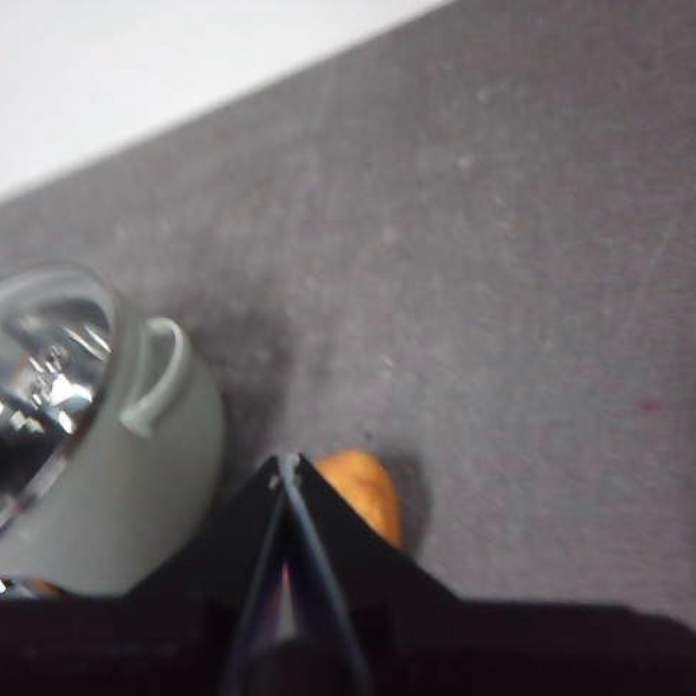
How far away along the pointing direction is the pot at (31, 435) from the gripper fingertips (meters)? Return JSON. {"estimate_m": 0.324}
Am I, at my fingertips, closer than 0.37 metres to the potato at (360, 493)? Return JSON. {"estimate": true}
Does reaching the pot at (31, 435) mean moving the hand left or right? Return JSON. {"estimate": "left"}
